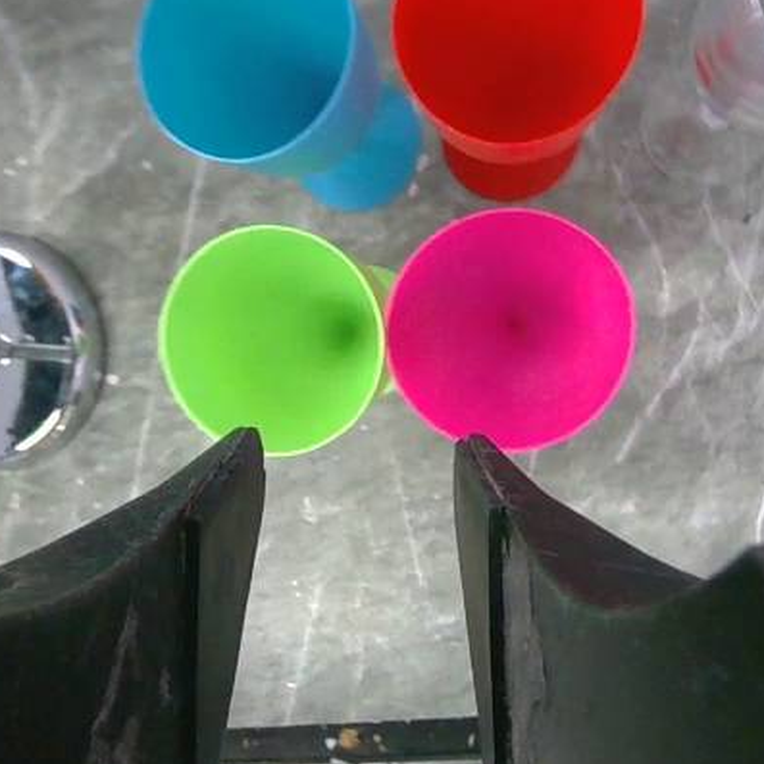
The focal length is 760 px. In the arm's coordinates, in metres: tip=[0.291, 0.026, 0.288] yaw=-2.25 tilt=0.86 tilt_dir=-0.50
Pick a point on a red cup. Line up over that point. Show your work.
Red cup: pixel (516, 29)
Spot straight below the gripper: (450, 383)
Offset right in the image ≈ 0.021 m
Offset up in the image ≈ 0.143 m
Image right, in the arm's axes = (cos(yaw), sin(yaw)) = (cos(-2.25), sin(-2.25)) = (-0.628, -0.778)
Image up, in the arm's axes = (-sin(yaw), cos(yaw)) = (0.778, -0.628)
Move = offset right * image right + offset up * image up = 0.021 * (-0.628, -0.778) + 0.143 * (0.778, -0.628) = (0.098, -0.106) m
Target = tip + move = (0.291, 0.026) + (0.098, -0.106) = (0.389, -0.080) m
Distance to move = sqrt(0.098^2 + (-0.106)^2) = 0.144 m
Lined up before the move (within 0.02 m)? 0.144 >= 0.02, so no
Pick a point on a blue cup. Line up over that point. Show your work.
Blue cup: pixel (260, 77)
Spot straight below the gripper: (450, 383)
Offset right in the image ≈ -0.093 m
Offset up in the image ≈ 0.131 m
Image right, in the arm's axes = (cos(yaw), sin(yaw)) = (cos(-2.25), sin(-2.25)) = (-0.628, -0.778)
Image up, in the arm's axes = (-sin(yaw), cos(yaw)) = (0.778, -0.628)
Move = offset right * image right + offset up * image up = -0.093 * (-0.628, -0.778) + 0.131 * (0.778, -0.628) = (0.160, -0.010) m
Target = tip + move = (0.291, 0.026) + (0.160, -0.010) = (0.451, 0.016) m
Distance to move = sqrt(0.160^2 + (-0.010)^2) = 0.160 m
Lined up before the move (within 0.02 m)? 0.160 >= 0.02, so no
